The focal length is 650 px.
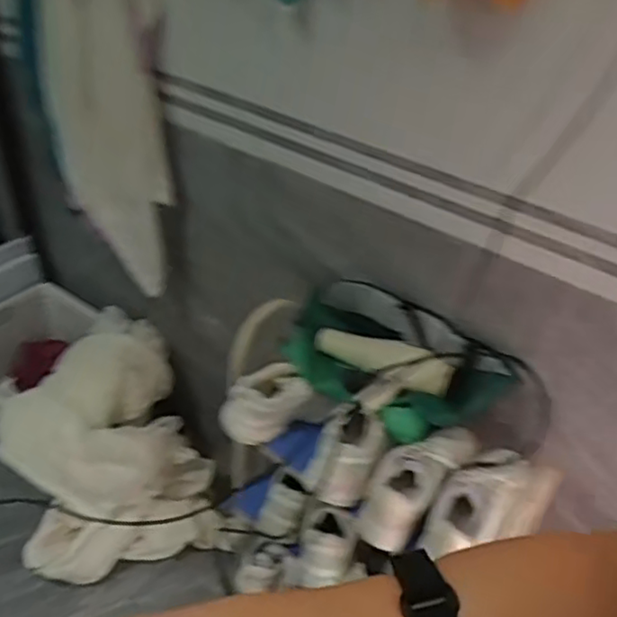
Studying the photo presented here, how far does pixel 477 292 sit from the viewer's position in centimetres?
102.7

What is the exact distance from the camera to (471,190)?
93.7 centimetres

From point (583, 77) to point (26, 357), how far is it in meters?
1.47

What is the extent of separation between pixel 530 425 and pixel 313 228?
1.616ft

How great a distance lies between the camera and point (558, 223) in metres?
0.89

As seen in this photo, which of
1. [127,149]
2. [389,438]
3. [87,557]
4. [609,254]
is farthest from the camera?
[87,557]

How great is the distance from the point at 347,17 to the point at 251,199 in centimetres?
39.5

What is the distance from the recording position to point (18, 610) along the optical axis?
1419 millimetres

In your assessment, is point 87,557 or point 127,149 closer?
point 127,149

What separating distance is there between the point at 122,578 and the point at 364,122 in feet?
3.73

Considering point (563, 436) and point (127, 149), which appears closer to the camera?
point (563, 436)

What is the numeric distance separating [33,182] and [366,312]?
95.4 centimetres

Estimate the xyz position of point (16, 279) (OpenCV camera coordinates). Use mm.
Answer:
(-756, -76, 1688)

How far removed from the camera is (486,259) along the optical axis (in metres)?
0.98

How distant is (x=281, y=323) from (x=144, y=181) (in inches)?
15.34

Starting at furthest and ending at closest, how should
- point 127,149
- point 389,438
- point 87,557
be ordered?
point 87,557
point 127,149
point 389,438

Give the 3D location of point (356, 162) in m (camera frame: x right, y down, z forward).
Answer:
(0.075, -0.228, 1.016)

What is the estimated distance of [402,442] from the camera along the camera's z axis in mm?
1033

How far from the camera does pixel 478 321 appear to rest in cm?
105.2

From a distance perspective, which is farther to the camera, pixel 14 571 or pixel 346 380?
pixel 14 571

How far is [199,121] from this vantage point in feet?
3.81

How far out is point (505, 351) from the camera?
1.05 meters

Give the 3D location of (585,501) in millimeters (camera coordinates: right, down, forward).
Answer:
(452, 315, 1062)
